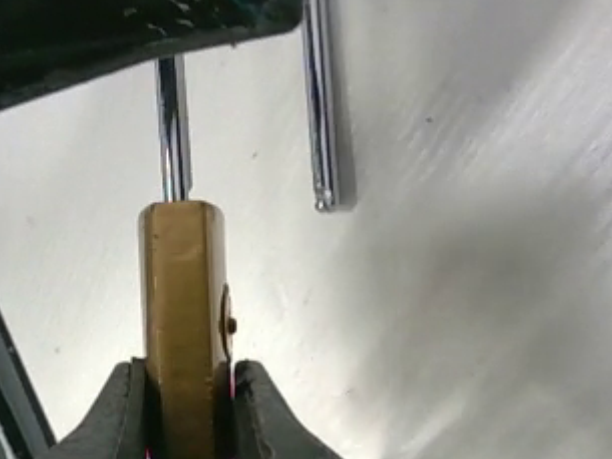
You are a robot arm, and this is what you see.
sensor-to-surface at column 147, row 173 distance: 260 millimeters.
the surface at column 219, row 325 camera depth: 126 millimeters.
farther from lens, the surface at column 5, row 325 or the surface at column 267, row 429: The surface at column 5, row 325.
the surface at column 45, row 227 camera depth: 319 millimeters.
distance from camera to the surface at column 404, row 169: 182 millimeters.
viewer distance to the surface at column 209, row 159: 234 millimeters.
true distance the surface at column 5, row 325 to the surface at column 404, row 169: 249 millimeters.
